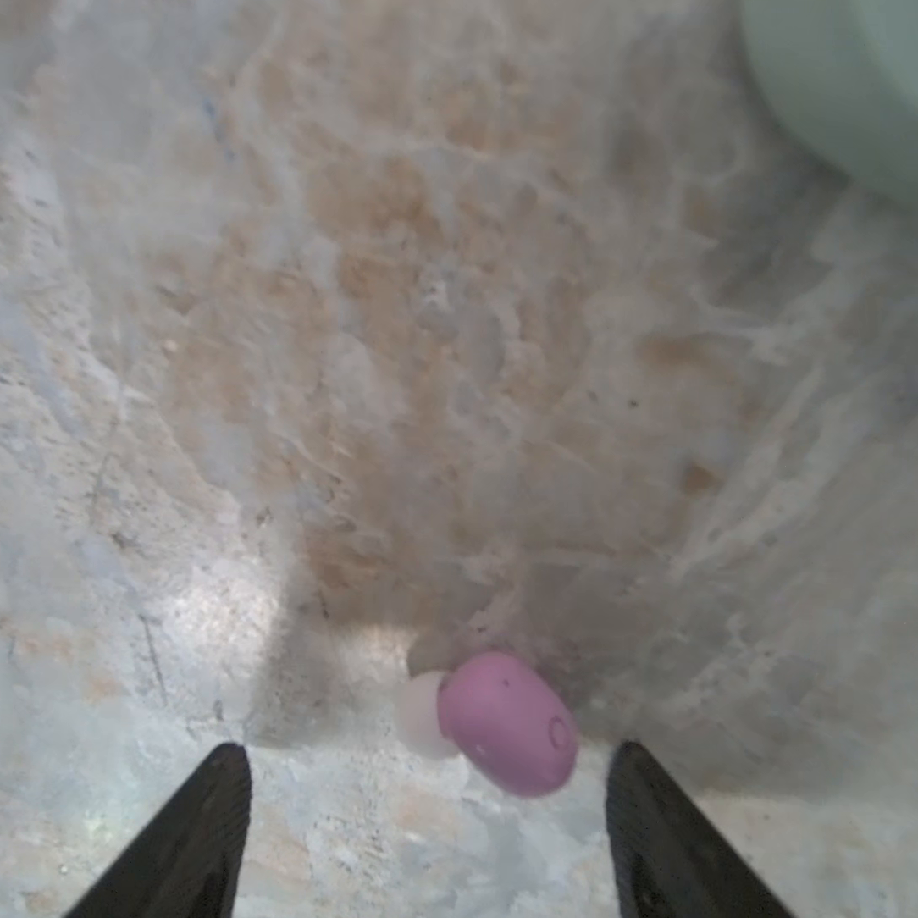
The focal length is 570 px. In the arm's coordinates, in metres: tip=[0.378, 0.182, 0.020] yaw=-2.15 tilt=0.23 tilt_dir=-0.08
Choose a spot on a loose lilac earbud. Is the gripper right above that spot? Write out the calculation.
Loose lilac earbud: at (508, 722)
Spot straight below the gripper: (426, 752)
Offset right in the picture ≈ 0.013 m
Offset up in the picture ≈ 0.015 m
Picture right, in the arm's axes = (cos(yaw), sin(yaw)) = (cos(-2.15), sin(-2.15)) = (-0.547, -0.837)
Picture up, in the arm's axes = (-sin(yaw), cos(yaw)) = (0.837, -0.547)
Move = offset right * picture right + offset up * picture up = 0.013 * (-0.547, -0.837) + 0.015 * (0.837, -0.547) = (0.005, -0.019) m
New position = tip + move = (0.378, 0.182) + (0.005, -0.019) = (0.383, 0.163) m
Length of the move = sqrt(0.005^2 + (-0.019)^2) = 0.01965 m
Lined up (within 0.02 m)? 0.01965 < 0.02, so yes
